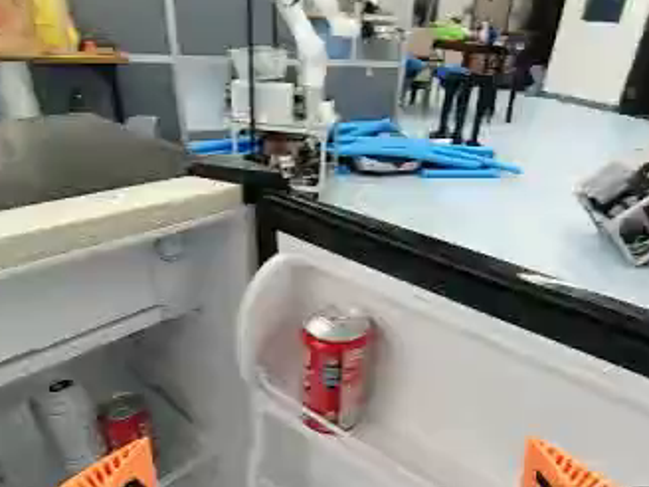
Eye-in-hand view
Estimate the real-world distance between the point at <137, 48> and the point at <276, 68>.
0.80 meters
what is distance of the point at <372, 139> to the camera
3.54 meters
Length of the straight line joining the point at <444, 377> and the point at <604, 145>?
5.14 meters
